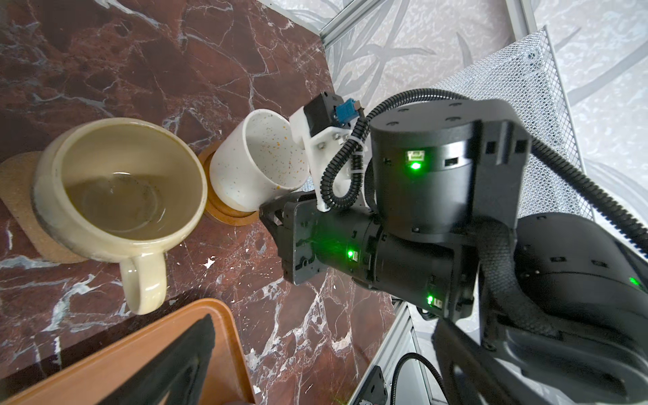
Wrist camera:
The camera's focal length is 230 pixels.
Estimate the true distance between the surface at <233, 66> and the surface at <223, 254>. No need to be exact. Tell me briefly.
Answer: Looks like 27 centimeters.
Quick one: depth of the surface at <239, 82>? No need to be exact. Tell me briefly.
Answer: I'd estimate 36 centimeters.
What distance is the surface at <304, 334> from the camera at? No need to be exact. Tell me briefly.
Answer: Looks like 36 centimeters.
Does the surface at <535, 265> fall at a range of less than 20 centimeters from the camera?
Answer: Yes
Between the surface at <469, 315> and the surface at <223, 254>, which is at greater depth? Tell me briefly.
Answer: The surface at <223, 254> is the farther one.
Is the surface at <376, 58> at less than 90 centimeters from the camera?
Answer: Yes
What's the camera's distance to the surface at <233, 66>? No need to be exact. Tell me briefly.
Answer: 35 centimeters or so.
